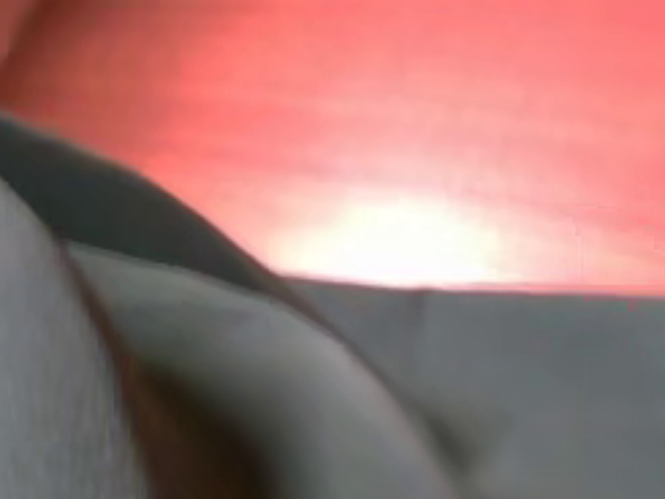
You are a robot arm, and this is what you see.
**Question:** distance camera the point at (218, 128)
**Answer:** 70.1 cm

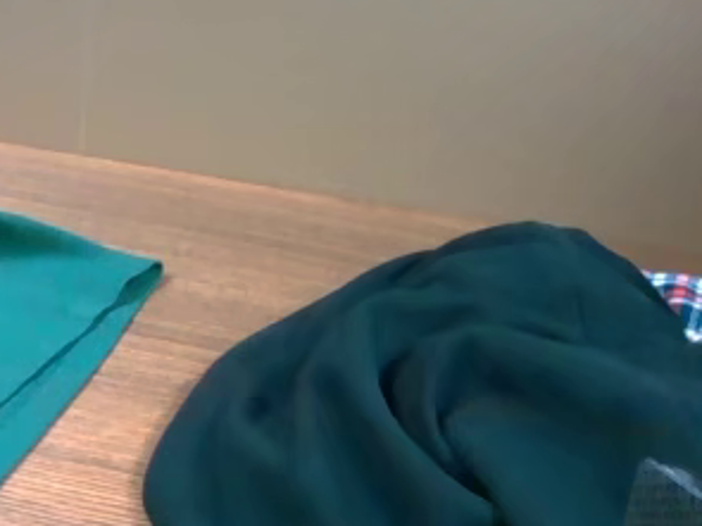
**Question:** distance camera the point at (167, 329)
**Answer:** 43.3 cm

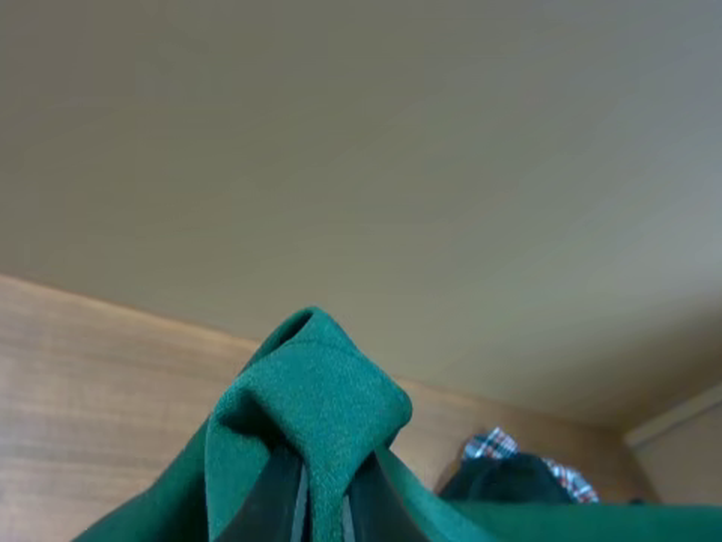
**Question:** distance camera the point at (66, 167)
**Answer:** 54.3 cm

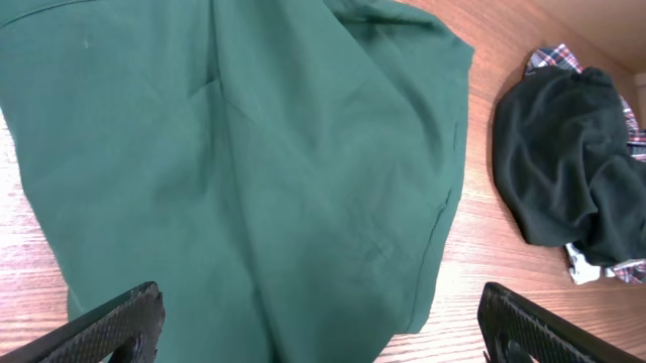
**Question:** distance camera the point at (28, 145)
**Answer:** 19.2 cm

